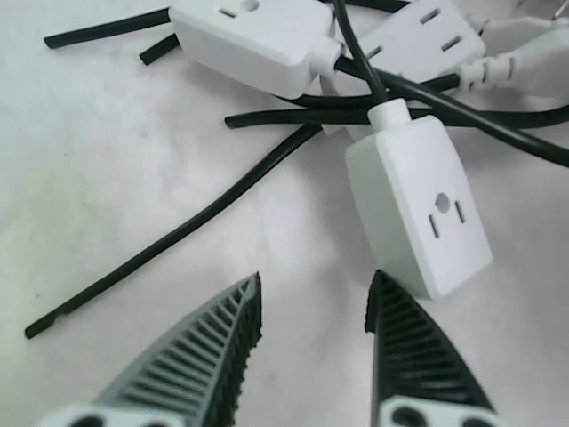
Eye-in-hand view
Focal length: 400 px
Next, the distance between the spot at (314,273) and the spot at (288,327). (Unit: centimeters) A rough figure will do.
Approx. 2 centimeters.
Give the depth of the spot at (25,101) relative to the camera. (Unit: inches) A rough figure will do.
Approx. 7 inches.
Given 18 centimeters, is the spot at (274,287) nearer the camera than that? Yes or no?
Yes.
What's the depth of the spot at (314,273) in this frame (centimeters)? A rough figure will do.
Approx. 14 centimeters.
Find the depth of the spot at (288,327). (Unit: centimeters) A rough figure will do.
Approx. 14 centimeters.
